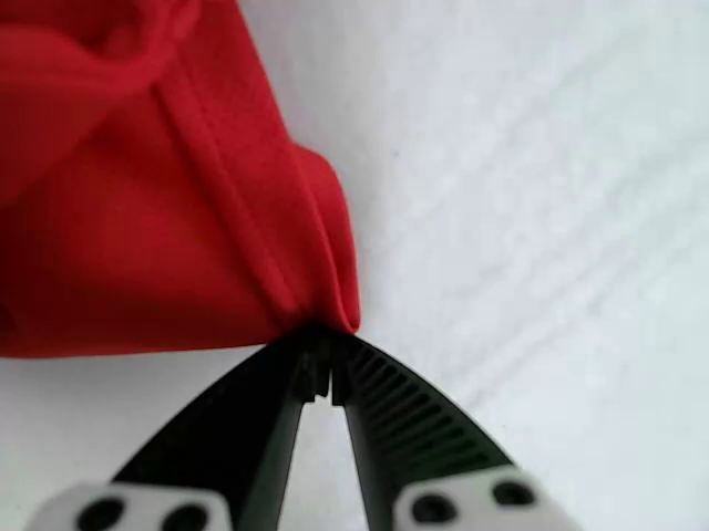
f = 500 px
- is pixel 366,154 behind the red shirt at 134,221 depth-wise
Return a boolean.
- True
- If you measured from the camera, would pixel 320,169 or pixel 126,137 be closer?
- Pixel 126,137.
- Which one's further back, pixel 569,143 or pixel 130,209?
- Pixel 569,143.
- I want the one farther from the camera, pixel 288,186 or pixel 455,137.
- Pixel 455,137.
